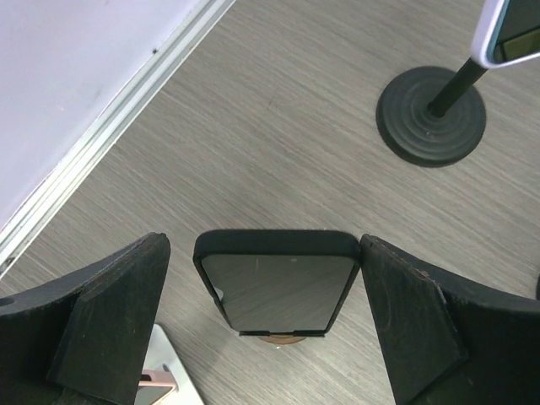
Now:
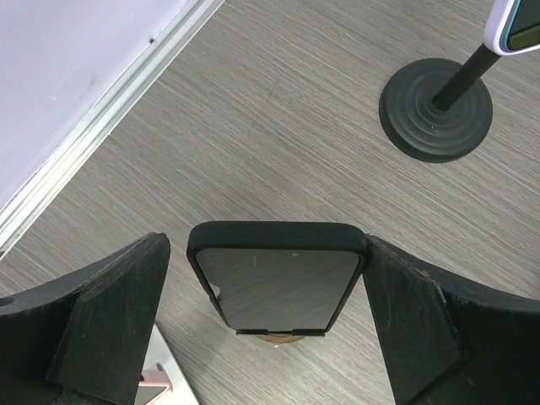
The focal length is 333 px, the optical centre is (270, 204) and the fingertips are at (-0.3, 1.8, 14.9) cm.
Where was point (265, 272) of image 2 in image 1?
[267, 275]
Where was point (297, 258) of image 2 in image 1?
[296, 263]
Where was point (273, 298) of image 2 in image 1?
[273, 300]
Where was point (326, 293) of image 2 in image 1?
[326, 295]
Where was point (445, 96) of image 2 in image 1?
[440, 103]
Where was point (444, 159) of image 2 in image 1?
[439, 163]
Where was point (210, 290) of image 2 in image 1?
[214, 294]
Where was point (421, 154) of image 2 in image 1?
[417, 159]
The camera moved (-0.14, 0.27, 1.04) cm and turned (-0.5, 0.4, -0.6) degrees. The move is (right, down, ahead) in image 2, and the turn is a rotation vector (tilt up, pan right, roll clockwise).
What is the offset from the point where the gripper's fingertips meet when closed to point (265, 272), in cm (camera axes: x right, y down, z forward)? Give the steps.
In image 1: (267, 275)
Lens distortion: small
Corrected for the turn = (267, 275) rotated by (0.5, -0.4, 0.6) degrees = (264, 272)
Disparity in x = 264 − 265 = -1 px, too small to triangulate
Depth ≈ 14.6 cm
Right of the camera = (x − centre x) × depth ÷ focal length = (265 − 270) × 14.6 ÷ 333 = -0.2 cm
Down from the camera = (y − centre y) × depth ÷ focal length = (272 − 204) × 14.6 ÷ 333 = 3.0 cm
From the fingertips = (right, down, depth) − fingertips = (-0.2, 3.0, 14.6) − (-0.3, 1.8, 14.9) = (0.1, 1.2, -0.3) cm
Between the fingers? yes
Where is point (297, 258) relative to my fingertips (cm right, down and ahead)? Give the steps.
In image 1: (296, 263)
Lens distortion: small
Corrected for the turn = (296, 263) rotated by (0.5, -0.4, 0.6) degrees = (293, 260)
Disparity in x = 293 − 297 = -4 px, too small to triangulate
Depth ≈ 13.3 cm
Right of the camera = (x − centre x) × depth ÷ focal length = (297 − 270) × 13.3 ÷ 333 = 1.1 cm
Down from the camera = (y − centre y) × depth ÷ focal length = (258 − 204) × 13.3 ÷ 333 = 2.2 cm
From the fingertips = (right, down, depth) − fingertips = (1.1, 2.2, 13.3) − (-0.3, 1.8, 14.9) = (1.4, 0.4, -1.6) cm
Between the fingers? maybe
